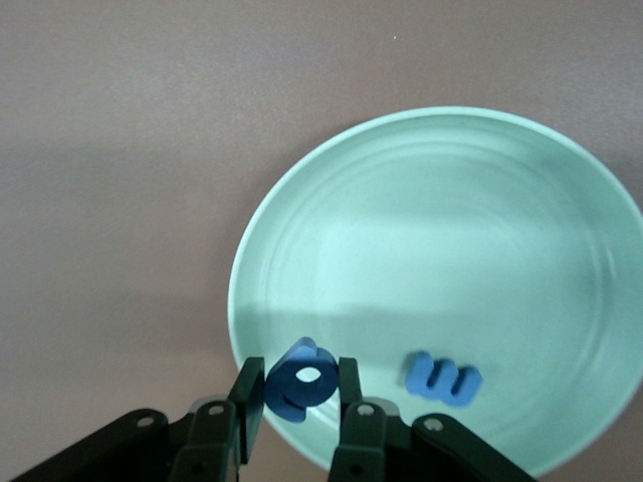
the spot at pixel (177, 63) distance from lens: 19 centimetres.
camera-to-spot at pixel (384, 394) distance: 22 centimetres.
camera range to the spot at pixel (545, 113): 18 centimetres.
closest between the spot at pixel (270, 445) and the spot at pixel (333, 63): The spot at pixel (333, 63).
depth of the spot at pixel (511, 381): 21 centimetres.
the spot at pixel (86, 91) camera depth: 20 centimetres.
the spot at pixel (86, 91) ↔ the spot at pixel (384, 394) distance: 23 centimetres.
